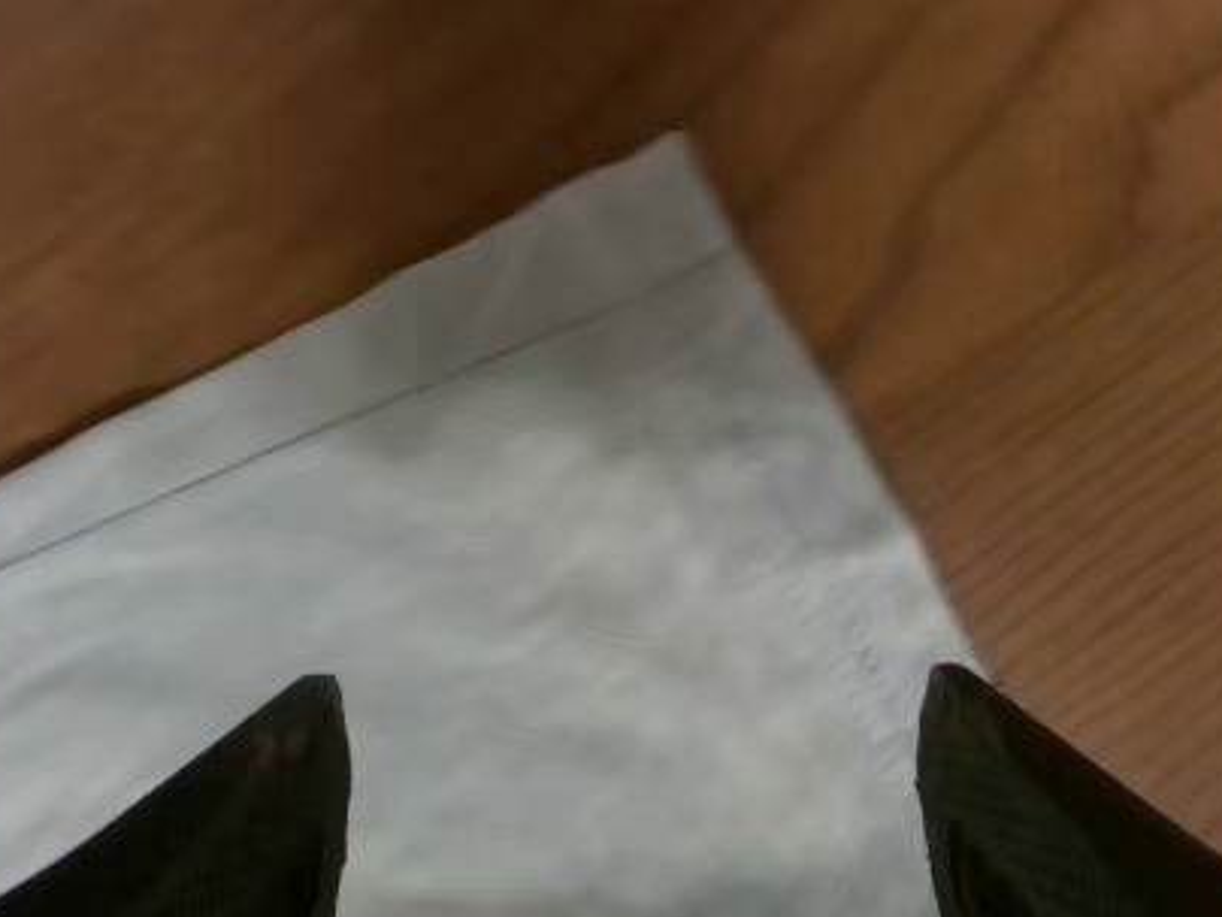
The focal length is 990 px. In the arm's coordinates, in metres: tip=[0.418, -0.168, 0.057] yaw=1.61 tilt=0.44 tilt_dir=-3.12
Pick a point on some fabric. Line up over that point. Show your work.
Fabric: pixel (509, 503)
Going straight down, the gripper lands at: (624, 614)
Offset right in the image ≈ -0.018 m
Offset up in the image ≈ 0.018 m
Image right, in the arm's axes = (cos(yaw), sin(yaw)) = (cos(1.61), sin(1.61)) = (-0.039, 0.999)
Image up, in the arm's axes = (-sin(yaw), cos(yaw)) = (-0.999, -0.039)
Move = offset right × image right + offset up × image up = -0.018 × (-0.039, 0.999) + 0.018 × (-0.999, -0.039) = (-0.017, -0.019) m
Target = tip + move = (0.418, -0.168) + (-0.017, -0.019) = (0.401, -0.187) m
Distance to move = √((-0.017)² + (-0.019)²) = 0.025 m
Lined up to begin with (within 0.02 m)? 0.025 ≥ 0.02, so no
